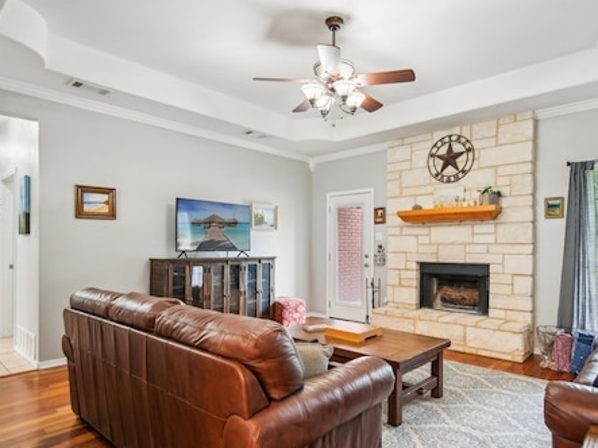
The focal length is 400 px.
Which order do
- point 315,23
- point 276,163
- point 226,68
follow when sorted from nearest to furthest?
point 315,23
point 226,68
point 276,163

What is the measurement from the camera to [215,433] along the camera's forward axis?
1618 mm

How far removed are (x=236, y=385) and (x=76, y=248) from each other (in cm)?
361

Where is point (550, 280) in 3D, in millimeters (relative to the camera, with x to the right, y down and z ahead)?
(2868, 643, 4427)

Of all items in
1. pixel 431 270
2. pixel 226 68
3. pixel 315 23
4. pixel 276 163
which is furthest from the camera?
pixel 276 163

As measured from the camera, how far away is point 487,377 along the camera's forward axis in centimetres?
368

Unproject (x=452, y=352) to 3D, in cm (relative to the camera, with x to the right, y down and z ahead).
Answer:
(182, 152, 458)

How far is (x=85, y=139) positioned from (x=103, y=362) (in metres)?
2.96

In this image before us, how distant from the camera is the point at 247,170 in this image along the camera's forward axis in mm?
6129

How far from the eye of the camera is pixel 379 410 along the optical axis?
211cm

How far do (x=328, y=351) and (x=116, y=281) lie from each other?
338 centimetres

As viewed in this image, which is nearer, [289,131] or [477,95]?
[477,95]

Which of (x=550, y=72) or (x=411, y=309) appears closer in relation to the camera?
(x=550, y=72)

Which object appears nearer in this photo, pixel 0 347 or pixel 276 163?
pixel 0 347

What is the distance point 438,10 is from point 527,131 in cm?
219

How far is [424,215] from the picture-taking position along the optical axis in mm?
5205

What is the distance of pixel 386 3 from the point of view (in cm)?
309

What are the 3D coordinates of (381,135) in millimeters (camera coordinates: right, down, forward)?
(1163, -1222, 5667)

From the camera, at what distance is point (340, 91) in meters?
3.25

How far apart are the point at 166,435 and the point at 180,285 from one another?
118 inches

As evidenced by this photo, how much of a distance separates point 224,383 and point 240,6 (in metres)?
2.80

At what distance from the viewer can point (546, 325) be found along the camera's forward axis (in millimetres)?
4364

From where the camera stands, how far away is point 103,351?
7.90ft
